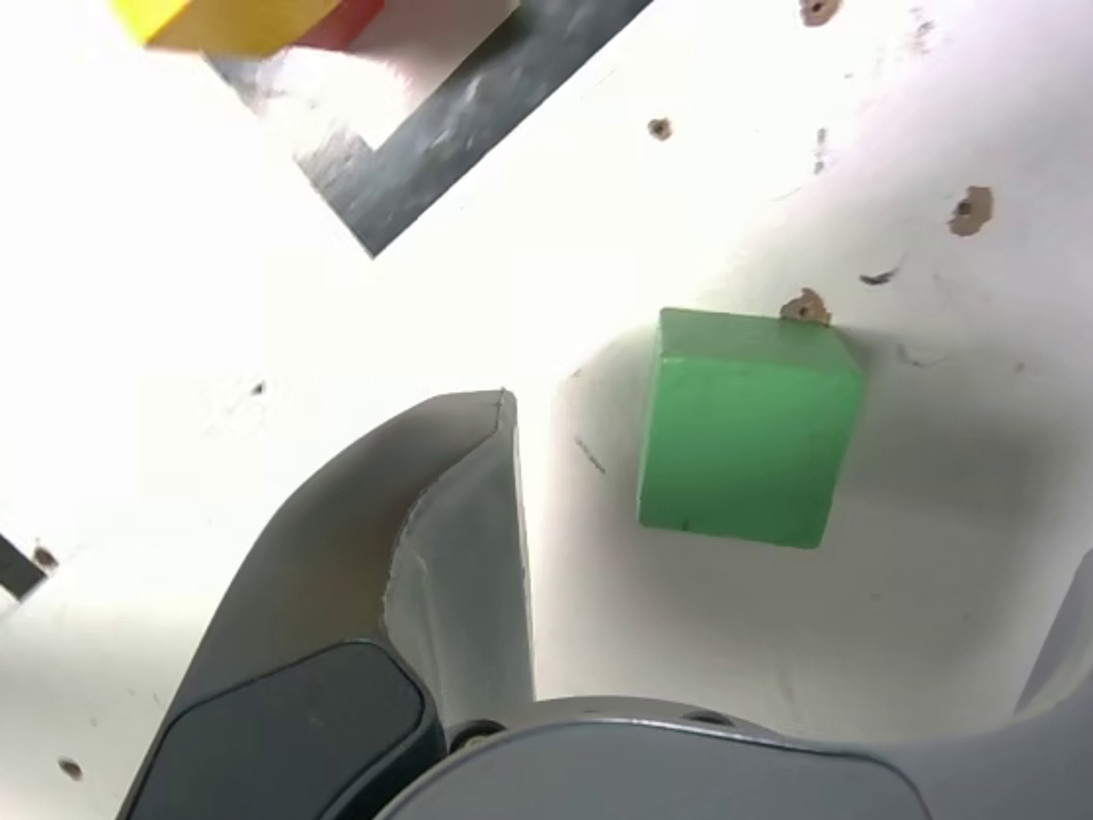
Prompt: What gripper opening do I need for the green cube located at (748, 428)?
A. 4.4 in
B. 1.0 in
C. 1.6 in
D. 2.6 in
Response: C

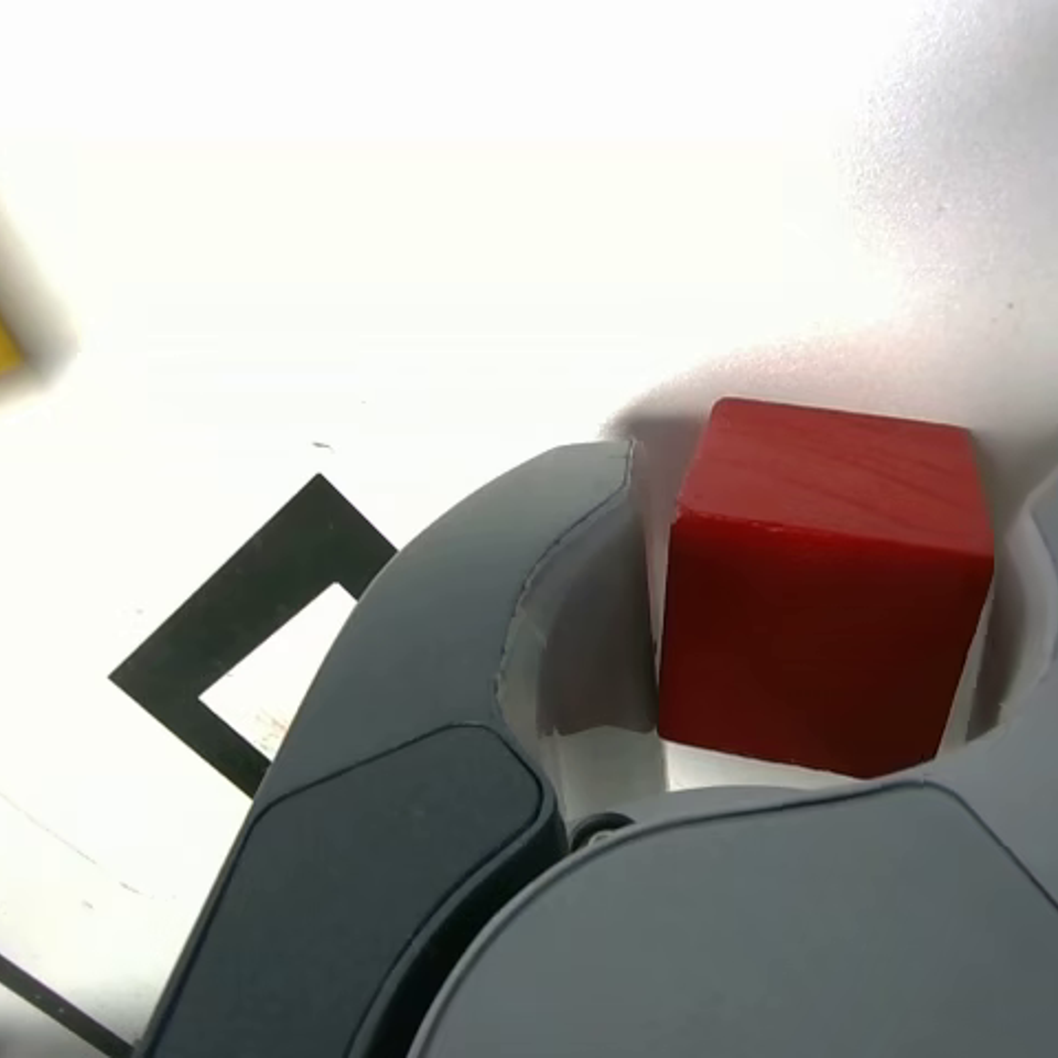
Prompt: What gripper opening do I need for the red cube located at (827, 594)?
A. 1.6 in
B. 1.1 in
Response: A

